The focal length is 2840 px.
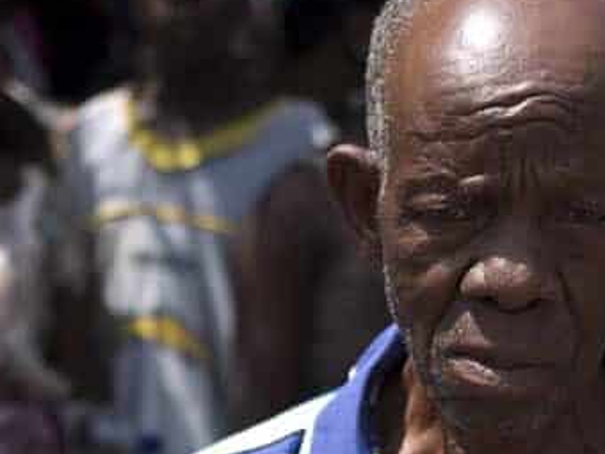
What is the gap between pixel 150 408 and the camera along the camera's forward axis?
215 inches

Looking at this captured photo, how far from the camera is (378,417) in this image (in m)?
2.37

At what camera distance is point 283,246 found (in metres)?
5.20

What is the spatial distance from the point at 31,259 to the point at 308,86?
4.45ft

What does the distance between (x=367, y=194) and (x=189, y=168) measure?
10.6 ft

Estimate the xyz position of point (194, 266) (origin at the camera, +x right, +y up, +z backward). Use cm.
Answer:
(-21, -8, -551)

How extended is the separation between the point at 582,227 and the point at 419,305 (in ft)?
0.46

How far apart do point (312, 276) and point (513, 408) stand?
3.00 m

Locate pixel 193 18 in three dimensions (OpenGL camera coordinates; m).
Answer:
(-0.22, 0.41, -5.59)

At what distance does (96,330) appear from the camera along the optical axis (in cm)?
542

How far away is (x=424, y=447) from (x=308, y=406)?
4.2 inches

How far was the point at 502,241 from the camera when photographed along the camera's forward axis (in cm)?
214

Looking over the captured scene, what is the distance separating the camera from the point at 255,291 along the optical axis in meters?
5.24

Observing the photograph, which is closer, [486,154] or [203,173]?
[486,154]

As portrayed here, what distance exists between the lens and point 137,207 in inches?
217

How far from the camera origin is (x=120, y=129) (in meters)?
5.61

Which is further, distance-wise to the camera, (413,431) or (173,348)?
(173,348)

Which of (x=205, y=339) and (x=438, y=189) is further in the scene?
(x=205, y=339)

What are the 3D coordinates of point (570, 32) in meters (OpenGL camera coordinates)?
(0.20, 0.14, -2.13)

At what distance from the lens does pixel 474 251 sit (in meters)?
2.15

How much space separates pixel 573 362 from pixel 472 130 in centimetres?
21
